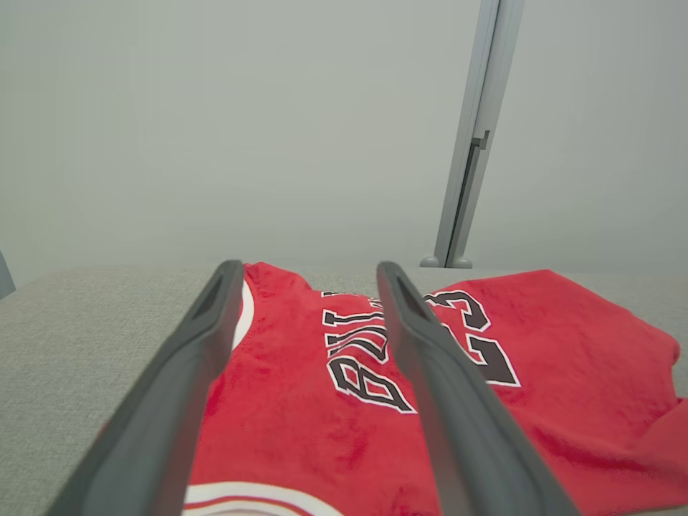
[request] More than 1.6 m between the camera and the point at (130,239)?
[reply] no
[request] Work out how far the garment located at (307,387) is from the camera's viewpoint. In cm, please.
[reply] 23.3 cm
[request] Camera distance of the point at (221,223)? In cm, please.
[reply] 69.7 cm
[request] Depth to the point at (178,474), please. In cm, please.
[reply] 6.0 cm
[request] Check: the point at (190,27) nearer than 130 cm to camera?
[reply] yes
